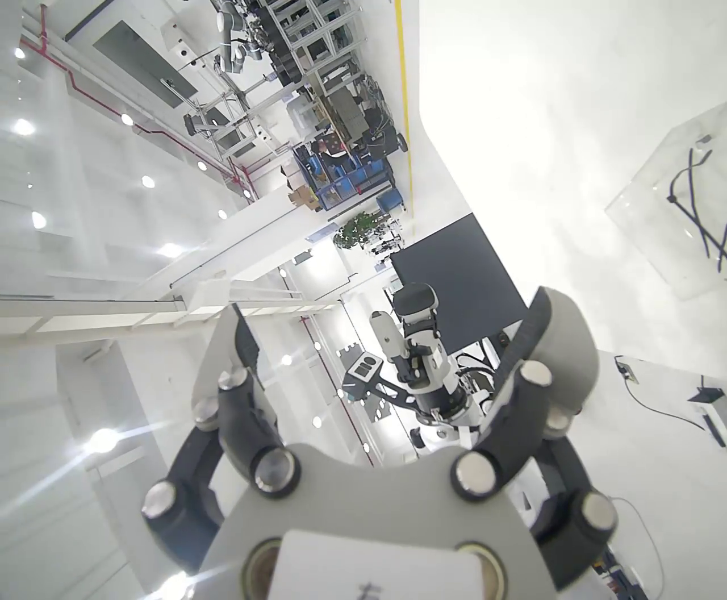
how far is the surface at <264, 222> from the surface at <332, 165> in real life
165 centimeters
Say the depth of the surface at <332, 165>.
453 centimeters
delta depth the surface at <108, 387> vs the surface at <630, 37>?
299 centimeters
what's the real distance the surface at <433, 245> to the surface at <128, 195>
528 centimeters
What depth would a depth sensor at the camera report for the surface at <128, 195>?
413 centimeters
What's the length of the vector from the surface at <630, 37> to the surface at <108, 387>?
496 centimeters
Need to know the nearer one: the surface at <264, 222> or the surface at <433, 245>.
the surface at <433, 245>
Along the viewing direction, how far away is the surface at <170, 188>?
494 centimeters
